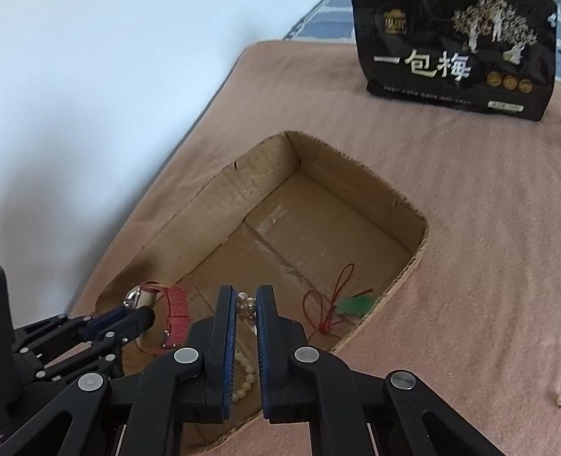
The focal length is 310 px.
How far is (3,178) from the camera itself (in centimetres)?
24.2

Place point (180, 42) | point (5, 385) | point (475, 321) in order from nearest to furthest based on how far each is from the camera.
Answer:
point (5, 385)
point (475, 321)
point (180, 42)

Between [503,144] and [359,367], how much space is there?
267mm

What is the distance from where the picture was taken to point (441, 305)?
0.220 meters

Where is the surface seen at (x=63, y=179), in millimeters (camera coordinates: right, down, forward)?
(-263, -57, 309)

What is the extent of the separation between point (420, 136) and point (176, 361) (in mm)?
319

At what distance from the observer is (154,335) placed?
0.823 ft

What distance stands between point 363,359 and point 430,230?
123mm

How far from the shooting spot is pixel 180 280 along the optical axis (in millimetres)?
299

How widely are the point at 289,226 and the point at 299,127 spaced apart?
0.457 feet

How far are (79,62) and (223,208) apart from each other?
0.826 ft

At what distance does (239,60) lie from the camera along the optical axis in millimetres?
459

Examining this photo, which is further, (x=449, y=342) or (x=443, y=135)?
(x=443, y=135)

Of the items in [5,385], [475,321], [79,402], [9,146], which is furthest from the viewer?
[9,146]

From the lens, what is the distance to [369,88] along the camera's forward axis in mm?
346

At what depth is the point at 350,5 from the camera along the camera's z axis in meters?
0.522

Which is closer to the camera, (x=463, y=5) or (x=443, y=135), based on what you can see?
(x=463, y=5)

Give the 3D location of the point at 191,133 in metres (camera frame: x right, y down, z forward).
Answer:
(-0.127, -0.136, 0.420)

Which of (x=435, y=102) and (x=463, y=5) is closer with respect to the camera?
(x=463, y=5)

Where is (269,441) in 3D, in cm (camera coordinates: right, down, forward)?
(-0.4, 17.2, 20.9)

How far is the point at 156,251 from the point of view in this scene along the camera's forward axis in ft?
0.883

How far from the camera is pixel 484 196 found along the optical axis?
0.812ft

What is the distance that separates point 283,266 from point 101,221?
26.4cm
